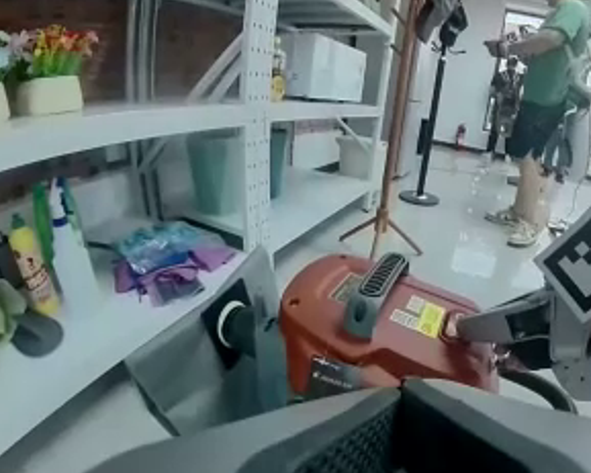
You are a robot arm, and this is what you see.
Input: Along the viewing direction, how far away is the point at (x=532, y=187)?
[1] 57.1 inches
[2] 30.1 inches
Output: 1
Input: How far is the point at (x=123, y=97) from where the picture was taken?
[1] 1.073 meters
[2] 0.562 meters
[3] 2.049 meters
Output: 1
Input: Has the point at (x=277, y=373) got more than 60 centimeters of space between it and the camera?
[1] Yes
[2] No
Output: 2
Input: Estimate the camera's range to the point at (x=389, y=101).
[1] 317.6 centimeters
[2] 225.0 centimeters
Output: 2
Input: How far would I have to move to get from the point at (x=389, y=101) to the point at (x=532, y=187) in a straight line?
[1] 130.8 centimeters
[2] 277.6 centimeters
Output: 1
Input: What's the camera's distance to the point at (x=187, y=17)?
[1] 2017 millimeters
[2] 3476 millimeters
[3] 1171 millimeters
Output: 3
